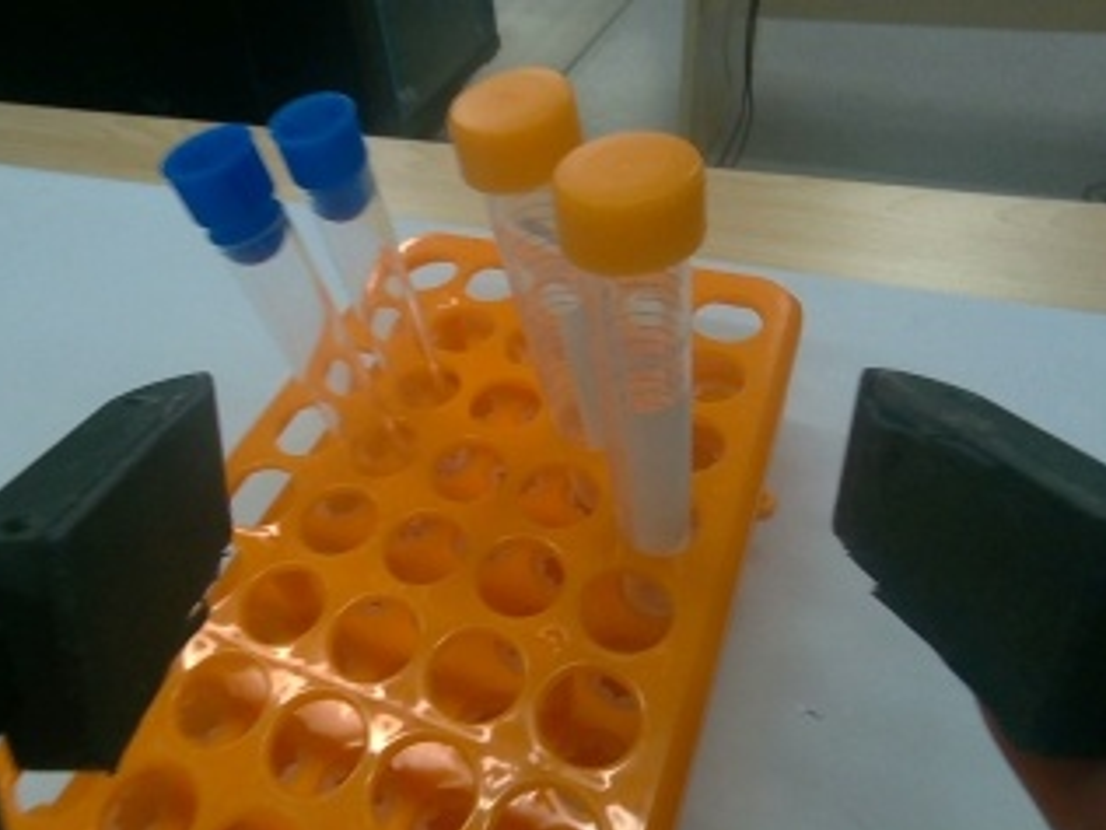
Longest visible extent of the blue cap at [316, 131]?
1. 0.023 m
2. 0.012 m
1. 0.023 m
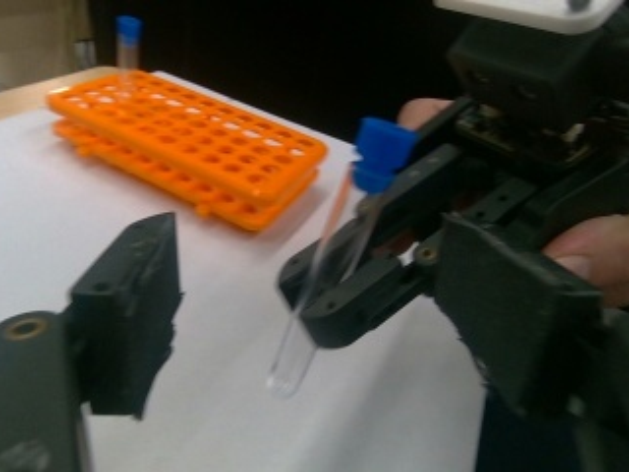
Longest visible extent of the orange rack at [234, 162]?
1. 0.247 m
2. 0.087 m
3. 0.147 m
1. 0.247 m
